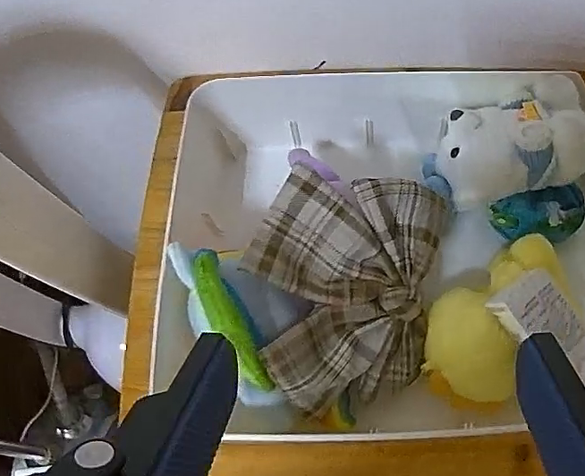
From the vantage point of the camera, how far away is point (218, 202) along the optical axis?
403mm

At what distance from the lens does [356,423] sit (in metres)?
0.331

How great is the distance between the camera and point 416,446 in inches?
12.74

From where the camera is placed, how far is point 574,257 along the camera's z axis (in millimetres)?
342

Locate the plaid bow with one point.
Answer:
(350, 292)

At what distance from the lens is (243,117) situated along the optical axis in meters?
0.416

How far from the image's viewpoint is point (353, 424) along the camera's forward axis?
33.1 cm

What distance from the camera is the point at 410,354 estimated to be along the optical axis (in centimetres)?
33.2

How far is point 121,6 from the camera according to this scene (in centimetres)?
40.3

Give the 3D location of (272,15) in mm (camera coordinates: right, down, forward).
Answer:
(-19, -172, 405)
